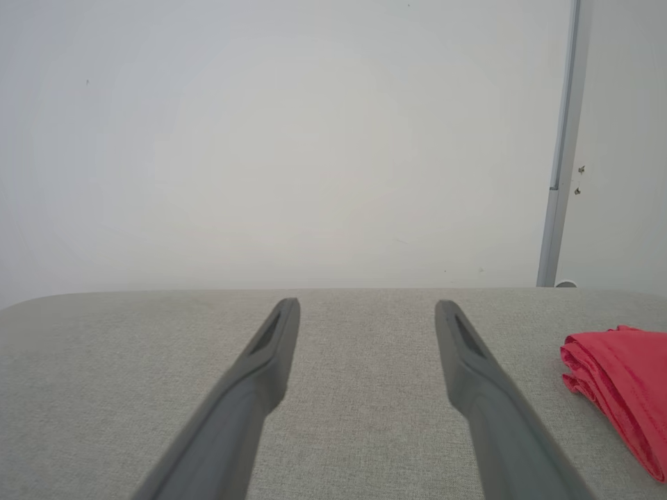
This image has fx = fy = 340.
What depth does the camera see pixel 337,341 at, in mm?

The distance between the lens and pixel 337,341 is 361 mm.

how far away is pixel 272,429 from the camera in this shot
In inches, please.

Pixel 272,429 appears at a camera distance of 11 in.

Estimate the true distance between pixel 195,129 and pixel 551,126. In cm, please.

The distance from pixel 195,129 to pixel 551,126 is 57 cm.

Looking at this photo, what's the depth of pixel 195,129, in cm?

Relative to the camera, pixel 195,129 sits at a depth of 59 cm.

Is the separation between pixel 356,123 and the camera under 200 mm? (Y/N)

N

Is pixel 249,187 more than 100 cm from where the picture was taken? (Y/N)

N

